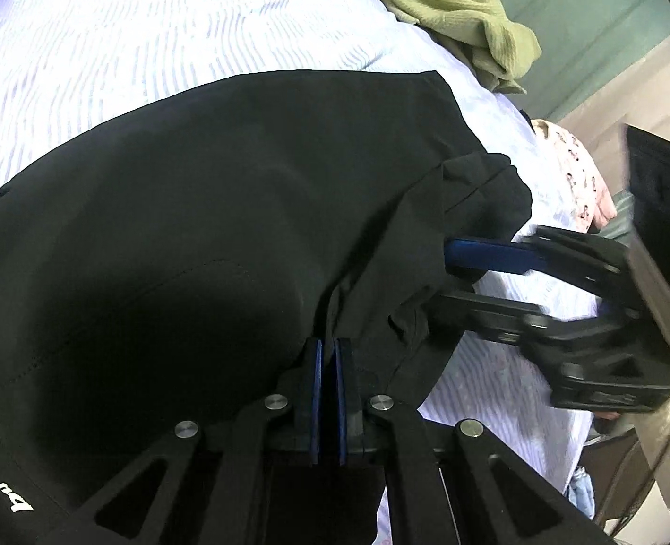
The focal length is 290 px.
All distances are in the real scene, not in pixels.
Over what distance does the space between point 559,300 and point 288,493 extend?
381 millimetres

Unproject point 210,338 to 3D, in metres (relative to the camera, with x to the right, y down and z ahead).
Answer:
(-0.047, 0.025, 0.100)

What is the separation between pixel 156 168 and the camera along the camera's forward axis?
0.10m

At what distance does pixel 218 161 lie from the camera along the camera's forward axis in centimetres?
11.3

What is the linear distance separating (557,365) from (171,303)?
0.466 feet

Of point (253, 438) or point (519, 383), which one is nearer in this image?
point (253, 438)

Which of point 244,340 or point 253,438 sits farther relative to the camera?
point 244,340

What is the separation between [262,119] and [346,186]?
5.8 cm

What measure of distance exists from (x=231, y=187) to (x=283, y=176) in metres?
0.03

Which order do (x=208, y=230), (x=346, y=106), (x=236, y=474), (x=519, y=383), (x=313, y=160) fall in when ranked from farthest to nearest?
(x=519, y=383) > (x=346, y=106) > (x=313, y=160) > (x=208, y=230) > (x=236, y=474)

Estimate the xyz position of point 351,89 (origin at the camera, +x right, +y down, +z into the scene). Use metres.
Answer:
(0.013, -0.129, 0.175)

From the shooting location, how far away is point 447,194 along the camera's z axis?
0.581 ft

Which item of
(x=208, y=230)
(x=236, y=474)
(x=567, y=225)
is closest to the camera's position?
(x=236, y=474)

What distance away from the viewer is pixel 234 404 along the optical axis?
10.0 centimetres

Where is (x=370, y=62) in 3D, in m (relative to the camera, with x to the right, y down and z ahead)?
(0.035, -0.198, 0.221)

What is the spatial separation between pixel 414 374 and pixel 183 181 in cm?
14.0

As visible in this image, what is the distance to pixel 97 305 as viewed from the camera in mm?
78

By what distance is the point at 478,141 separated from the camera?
243mm

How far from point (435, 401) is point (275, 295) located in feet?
0.36

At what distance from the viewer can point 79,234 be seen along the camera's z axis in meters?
0.08

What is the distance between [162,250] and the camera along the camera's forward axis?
95 mm

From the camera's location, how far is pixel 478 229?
0.566ft

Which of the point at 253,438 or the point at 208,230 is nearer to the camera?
the point at 253,438
